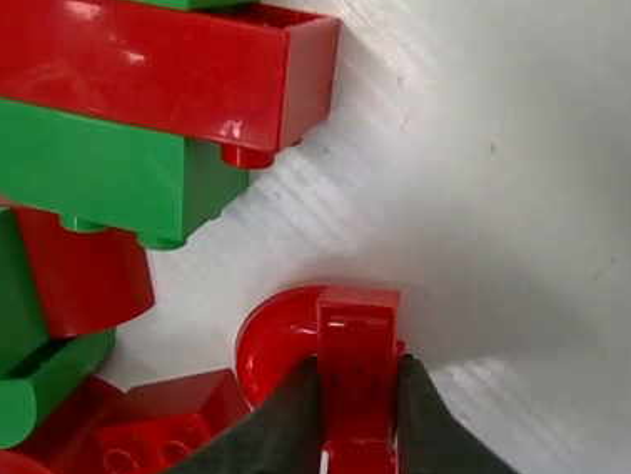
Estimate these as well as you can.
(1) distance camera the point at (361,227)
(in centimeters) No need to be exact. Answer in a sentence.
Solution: I'd say 14 centimetres.
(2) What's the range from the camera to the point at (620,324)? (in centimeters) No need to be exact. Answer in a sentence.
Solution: That's 13 centimetres.
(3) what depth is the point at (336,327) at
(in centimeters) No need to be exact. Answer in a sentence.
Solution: I'd estimate 13 centimetres.
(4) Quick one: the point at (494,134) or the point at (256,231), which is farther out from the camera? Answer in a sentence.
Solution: The point at (256,231) sits farther back.
